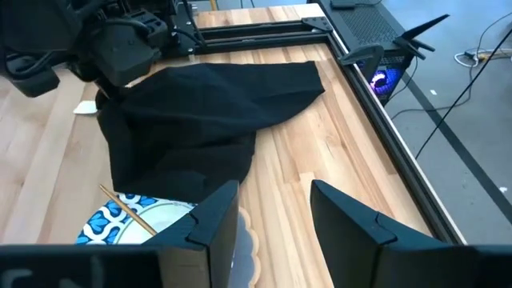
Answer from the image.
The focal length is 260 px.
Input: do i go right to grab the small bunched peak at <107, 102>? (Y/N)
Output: N
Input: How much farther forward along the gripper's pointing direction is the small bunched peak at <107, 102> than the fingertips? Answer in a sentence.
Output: Projected onto the approach axis, the distance from the fingertips to the small bunched peak at <107, 102> comes to 256mm.
